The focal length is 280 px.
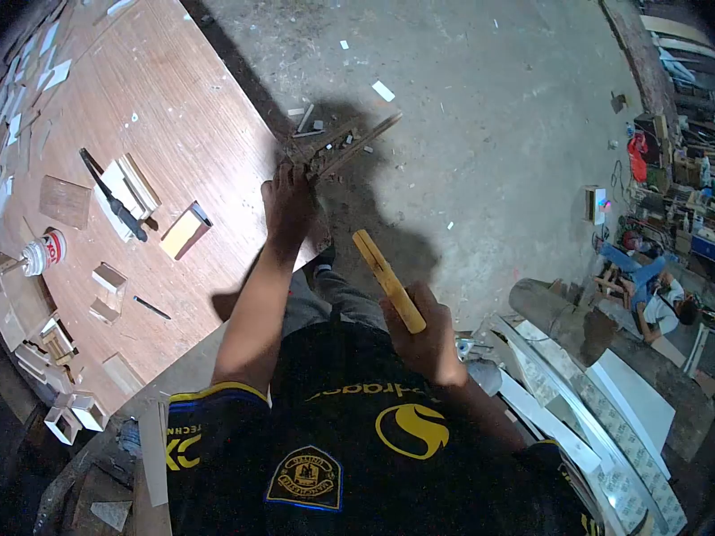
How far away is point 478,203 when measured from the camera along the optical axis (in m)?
1.429

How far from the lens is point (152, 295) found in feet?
1.559

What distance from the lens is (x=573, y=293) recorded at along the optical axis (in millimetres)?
1895

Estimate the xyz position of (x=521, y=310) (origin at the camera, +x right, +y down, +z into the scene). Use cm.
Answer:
(111.9, 28.6, 162.8)

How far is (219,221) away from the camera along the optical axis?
1.533 ft

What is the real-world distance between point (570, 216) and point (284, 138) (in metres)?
2.206

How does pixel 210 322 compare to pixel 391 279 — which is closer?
pixel 391 279

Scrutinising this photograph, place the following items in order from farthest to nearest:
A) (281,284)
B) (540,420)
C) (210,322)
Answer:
(540,420), (210,322), (281,284)

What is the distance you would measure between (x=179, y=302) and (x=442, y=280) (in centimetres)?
134.7

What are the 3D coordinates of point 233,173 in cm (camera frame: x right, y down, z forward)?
(-22.5, -17.3, 44.3)

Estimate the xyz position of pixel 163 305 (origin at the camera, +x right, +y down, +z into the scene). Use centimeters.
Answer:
(-42.7, 7.7, 49.0)

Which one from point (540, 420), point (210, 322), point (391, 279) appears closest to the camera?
point (391, 279)

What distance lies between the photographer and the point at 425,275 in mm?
1483

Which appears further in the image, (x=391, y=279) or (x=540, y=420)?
(x=540, y=420)

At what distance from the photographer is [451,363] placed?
0.301 metres

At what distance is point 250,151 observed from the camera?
1.430 ft

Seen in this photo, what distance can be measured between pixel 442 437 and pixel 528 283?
183.0 cm

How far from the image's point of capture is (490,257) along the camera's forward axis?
1.576m

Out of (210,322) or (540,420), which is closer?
(210,322)

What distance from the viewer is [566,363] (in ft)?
5.471

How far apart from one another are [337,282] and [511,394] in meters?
1.649

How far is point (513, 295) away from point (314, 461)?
1857 millimetres

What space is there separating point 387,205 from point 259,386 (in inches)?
44.46
